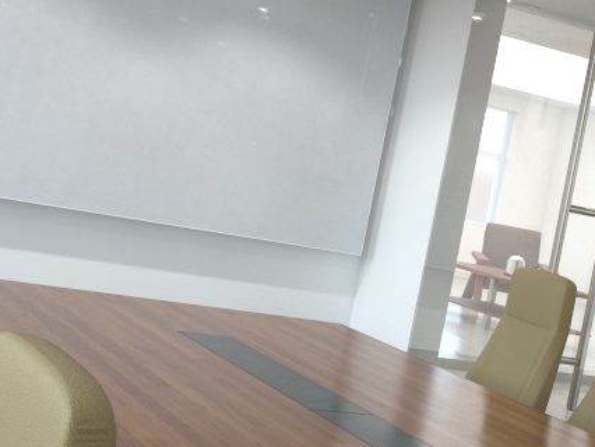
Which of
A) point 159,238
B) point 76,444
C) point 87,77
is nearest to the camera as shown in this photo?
point 76,444

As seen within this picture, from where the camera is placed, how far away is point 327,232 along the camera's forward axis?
10.6 metres

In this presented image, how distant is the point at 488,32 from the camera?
982 cm

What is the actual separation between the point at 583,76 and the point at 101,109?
364 centimetres

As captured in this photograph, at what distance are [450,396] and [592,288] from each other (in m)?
3.56

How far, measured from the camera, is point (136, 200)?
9.79m

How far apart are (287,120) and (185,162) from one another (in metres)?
0.97

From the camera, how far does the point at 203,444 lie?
3.48 meters

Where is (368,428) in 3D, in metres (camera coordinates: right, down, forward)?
(0.23, 0.67, 4.15)

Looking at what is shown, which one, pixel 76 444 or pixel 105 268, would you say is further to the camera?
pixel 105 268

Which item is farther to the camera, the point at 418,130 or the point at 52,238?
the point at 418,130

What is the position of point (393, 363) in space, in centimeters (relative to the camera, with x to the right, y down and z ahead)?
(43, 63, 563)

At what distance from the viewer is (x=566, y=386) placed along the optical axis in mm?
8483

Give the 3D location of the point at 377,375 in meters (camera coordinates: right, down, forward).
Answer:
(0.33, 0.63, 5.24)

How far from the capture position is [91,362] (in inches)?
169

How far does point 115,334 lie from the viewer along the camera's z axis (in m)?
4.94

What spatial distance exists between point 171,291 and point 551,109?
3442 mm

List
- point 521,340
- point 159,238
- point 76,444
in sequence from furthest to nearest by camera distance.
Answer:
point 159,238
point 521,340
point 76,444

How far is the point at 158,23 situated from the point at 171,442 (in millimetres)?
6632

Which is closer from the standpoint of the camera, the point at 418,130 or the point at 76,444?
the point at 76,444

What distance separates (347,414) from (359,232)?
6496 mm

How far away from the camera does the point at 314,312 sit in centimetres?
1092

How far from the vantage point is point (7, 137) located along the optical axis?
364 inches
